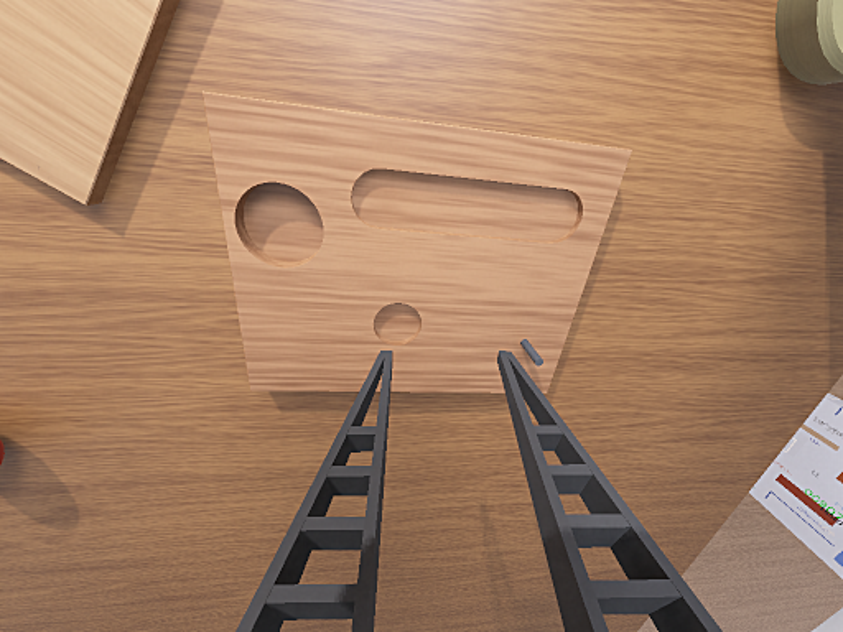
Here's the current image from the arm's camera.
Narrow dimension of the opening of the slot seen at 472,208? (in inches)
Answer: 1.1
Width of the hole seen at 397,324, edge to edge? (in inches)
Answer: 1.1
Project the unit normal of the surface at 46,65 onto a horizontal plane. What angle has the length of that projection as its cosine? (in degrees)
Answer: 90
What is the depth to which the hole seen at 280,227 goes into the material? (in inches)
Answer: 0.4
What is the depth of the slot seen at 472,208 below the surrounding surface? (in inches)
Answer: 0.2
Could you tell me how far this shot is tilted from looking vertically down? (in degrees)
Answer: 28
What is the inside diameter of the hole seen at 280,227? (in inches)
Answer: 1.6
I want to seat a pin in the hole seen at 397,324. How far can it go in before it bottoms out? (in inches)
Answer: 0.2
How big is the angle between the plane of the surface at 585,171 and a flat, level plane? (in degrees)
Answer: 0
